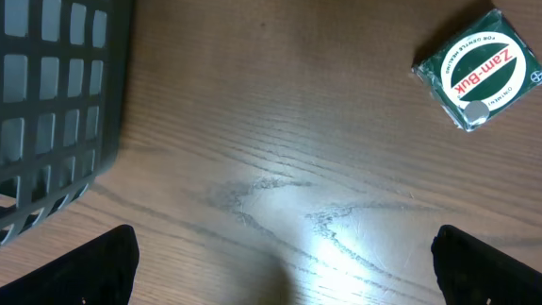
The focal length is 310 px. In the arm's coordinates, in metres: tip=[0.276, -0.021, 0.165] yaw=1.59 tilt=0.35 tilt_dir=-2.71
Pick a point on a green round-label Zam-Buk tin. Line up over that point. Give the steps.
Green round-label Zam-Buk tin: at (484, 70)
Going straight down, the gripper lands at: (310, 146)
Error right in the picture ≈ 0.122 m
Error up in the picture ≈ 0.063 m
Picture right, in the arm's axes = (cos(yaw), sin(yaw)) = (cos(1.59), sin(1.59)) = (-0.019, 1.000)
Picture up, in the arm's axes = (-sin(yaw), cos(yaw)) = (-1.000, -0.019)
Move = error right × picture right + error up × picture up = 0.122 × (-0.019, 1.000) + 0.063 × (-1.000, -0.019) = (-0.065, 0.121) m
Target = tip + move = (0.276, -0.021) + (-0.065, 0.121) = (0.211, 0.100) m
Distance to move = √((-0.065)² + 0.121²) = 0.137 m
Lined up to begin with (within 0.02 m)? 0.137 ≥ 0.02, so no
